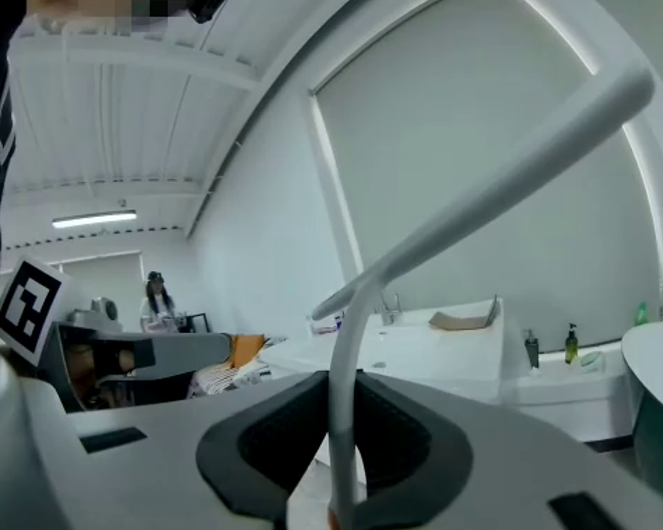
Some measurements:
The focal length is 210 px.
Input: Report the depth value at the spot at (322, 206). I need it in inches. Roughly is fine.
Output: 46 in
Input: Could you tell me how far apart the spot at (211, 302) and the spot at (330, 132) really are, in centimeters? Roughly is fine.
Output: 331 cm
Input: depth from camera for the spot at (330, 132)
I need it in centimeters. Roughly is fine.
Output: 122 cm
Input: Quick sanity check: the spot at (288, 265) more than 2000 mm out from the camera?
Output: no
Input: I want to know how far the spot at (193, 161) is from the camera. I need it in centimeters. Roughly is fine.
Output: 202 cm
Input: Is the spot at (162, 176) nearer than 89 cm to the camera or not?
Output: no
